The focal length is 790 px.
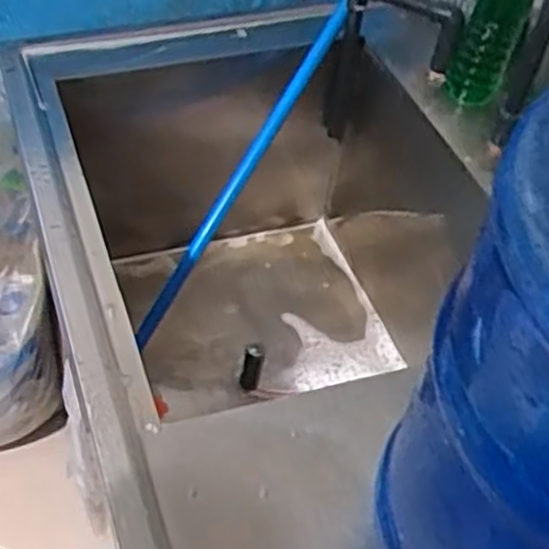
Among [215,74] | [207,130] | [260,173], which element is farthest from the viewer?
[207,130]

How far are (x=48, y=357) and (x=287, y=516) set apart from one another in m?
0.843

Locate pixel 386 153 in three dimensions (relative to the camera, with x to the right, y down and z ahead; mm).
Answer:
(173, -191, 1288)

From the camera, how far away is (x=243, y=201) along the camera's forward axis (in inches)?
52.92

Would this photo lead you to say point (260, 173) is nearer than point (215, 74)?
No

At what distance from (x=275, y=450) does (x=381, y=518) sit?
113mm

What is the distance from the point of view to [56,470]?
5.322 feet

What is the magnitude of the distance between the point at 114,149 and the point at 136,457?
3.034ft

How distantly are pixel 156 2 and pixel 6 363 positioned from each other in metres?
0.655

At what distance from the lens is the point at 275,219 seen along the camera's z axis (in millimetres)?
1377

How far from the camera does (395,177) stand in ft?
4.373

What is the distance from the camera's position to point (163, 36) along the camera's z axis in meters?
1.094

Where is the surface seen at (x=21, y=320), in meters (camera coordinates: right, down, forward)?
(-0.426, 0.078, 1.295)

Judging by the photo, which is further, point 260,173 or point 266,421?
point 260,173

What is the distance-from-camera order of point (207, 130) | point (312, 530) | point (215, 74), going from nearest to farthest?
point (312, 530) → point (215, 74) → point (207, 130)

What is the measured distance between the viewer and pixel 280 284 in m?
1.284

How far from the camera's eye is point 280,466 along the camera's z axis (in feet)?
2.168

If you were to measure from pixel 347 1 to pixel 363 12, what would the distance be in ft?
0.094

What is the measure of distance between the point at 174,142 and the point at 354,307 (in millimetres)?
497

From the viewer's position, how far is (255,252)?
4.360 feet

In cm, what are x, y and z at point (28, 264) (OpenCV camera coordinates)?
(-41.0, -1.8, 128.4)

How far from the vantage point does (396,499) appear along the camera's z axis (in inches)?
22.50

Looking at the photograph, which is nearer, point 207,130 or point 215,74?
point 215,74
